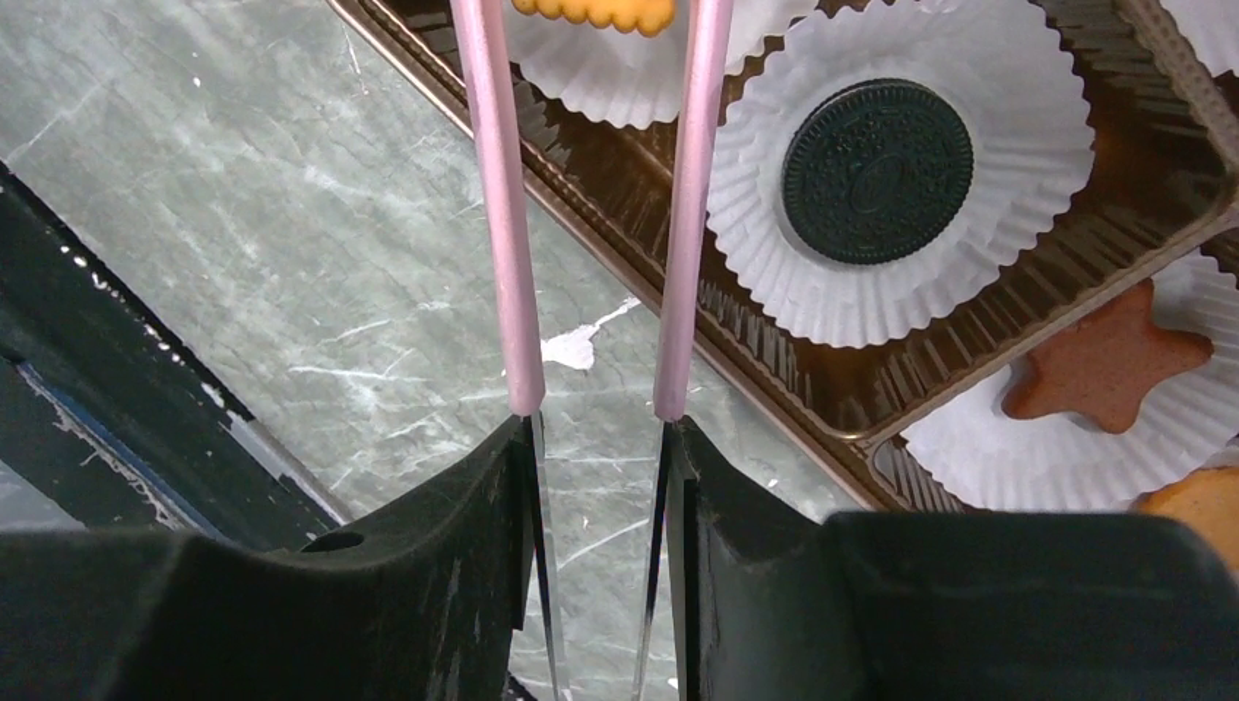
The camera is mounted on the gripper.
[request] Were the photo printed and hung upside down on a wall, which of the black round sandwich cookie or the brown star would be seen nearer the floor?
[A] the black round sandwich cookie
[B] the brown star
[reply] [A] the black round sandwich cookie
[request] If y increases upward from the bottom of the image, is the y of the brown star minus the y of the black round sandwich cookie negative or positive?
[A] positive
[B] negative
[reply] [B] negative
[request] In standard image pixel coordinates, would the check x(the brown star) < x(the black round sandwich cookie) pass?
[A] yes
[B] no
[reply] [B] no
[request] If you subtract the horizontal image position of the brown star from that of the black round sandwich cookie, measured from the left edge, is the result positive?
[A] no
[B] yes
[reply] [A] no
